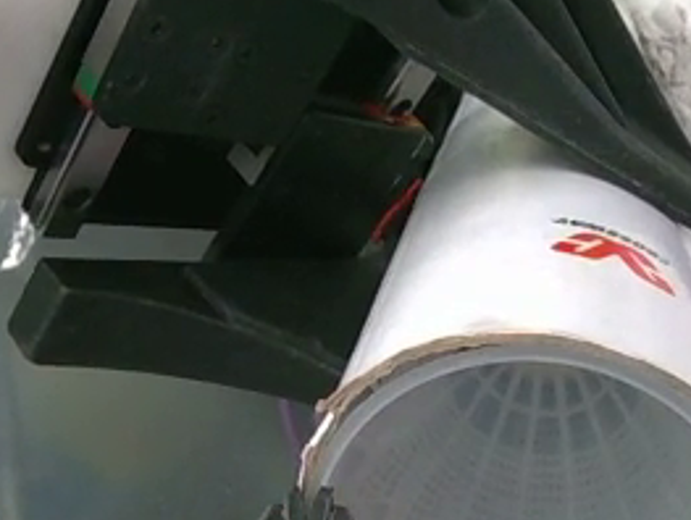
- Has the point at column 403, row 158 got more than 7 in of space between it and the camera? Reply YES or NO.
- YES
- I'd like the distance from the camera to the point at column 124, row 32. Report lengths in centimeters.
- 18.1 cm
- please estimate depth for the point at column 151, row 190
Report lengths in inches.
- 8.8 in
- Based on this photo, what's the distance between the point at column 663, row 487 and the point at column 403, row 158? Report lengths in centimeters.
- 12.0 cm
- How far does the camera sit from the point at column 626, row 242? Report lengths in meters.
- 0.166 m
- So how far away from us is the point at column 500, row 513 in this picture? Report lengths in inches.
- 6.6 in
